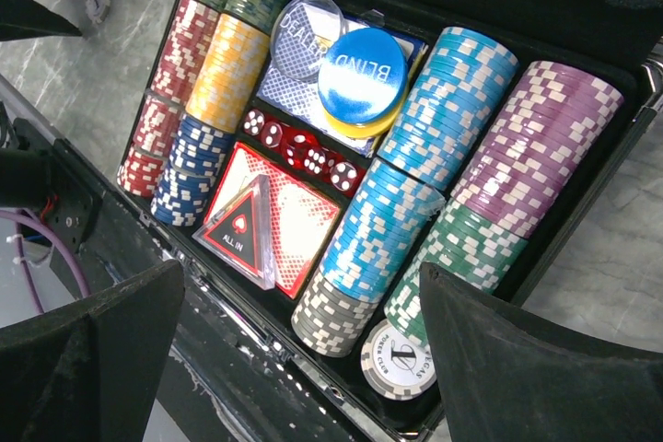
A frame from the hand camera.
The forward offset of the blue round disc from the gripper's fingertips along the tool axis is 11 centimetres.
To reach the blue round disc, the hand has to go right.
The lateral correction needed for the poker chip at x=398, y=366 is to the right.
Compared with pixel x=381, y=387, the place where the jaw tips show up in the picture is higher.
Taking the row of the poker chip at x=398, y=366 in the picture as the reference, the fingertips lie above it.
